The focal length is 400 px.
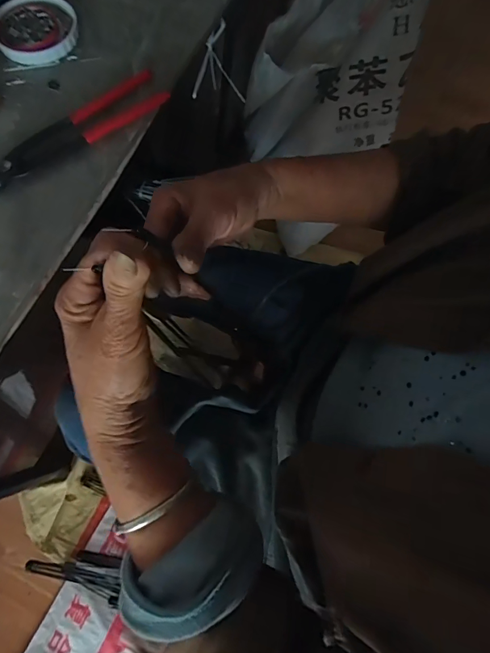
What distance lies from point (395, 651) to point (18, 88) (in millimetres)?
506

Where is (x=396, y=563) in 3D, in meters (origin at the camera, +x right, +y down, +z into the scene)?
(0.064, 0.099, 0.202)

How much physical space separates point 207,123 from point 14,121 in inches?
29.81

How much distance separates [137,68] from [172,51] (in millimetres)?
45

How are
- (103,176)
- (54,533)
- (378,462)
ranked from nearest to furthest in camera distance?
(378,462), (103,176), (54,533)

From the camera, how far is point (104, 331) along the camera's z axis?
0.226 m

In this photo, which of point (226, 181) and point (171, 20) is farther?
point (171, 20)

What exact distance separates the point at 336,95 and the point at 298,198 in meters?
0.726

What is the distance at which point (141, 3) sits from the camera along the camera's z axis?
39.7 centimetres

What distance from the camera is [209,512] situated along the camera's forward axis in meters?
0.277

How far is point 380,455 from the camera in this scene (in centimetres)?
26.5

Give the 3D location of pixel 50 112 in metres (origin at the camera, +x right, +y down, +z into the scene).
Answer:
(-0.196, -0.216, 0.360)

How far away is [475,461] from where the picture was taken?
21.2cm

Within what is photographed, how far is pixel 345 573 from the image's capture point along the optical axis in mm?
228

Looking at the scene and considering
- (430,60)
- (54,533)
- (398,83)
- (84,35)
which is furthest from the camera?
(430,60)

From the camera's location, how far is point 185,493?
27.5 cm

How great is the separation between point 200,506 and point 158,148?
1.026 meters

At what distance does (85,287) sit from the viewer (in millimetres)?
234

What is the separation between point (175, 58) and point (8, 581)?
112.4 cm

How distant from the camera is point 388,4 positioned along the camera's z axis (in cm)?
74.9

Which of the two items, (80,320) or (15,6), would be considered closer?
(80,320)

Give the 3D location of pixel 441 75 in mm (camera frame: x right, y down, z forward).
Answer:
(722, -941, 1440)

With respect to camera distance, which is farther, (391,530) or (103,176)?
(103,176)
